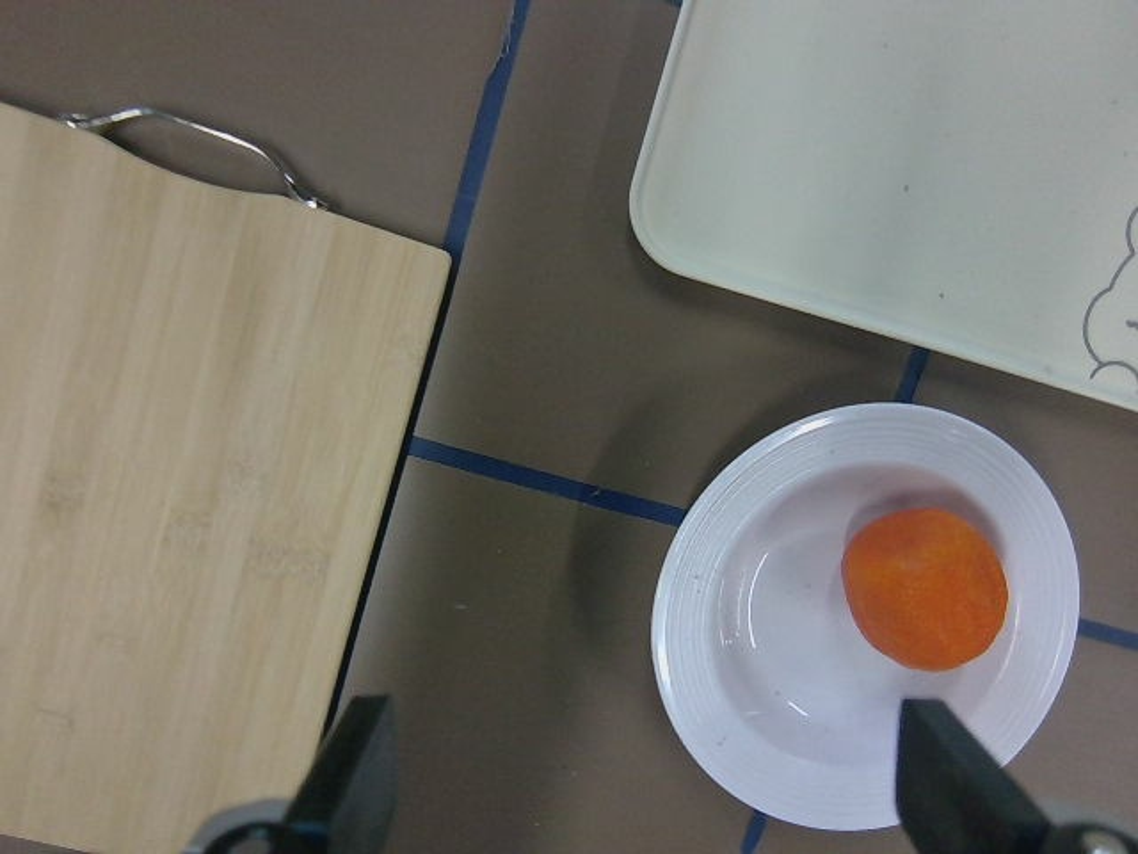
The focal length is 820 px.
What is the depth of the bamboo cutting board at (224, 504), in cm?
40.0
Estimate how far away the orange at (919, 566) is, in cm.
38.0
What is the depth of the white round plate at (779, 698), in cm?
40.9
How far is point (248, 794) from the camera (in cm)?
41.4
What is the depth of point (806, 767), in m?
0.43
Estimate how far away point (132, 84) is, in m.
0.36
